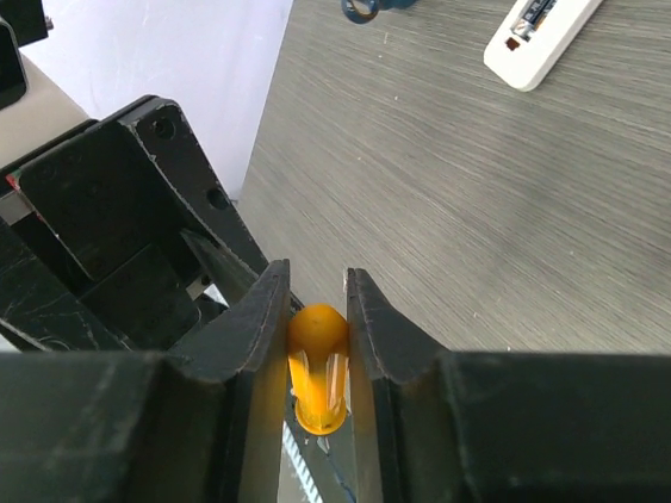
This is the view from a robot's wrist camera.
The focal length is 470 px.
Should the robot shift its gripper right or left to close the space between the gripper and the handle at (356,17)?
=> right
Would the fingertips overshoot the handle if the gripper advanced 100 millimeters? Reply YES or NO.
=> NO
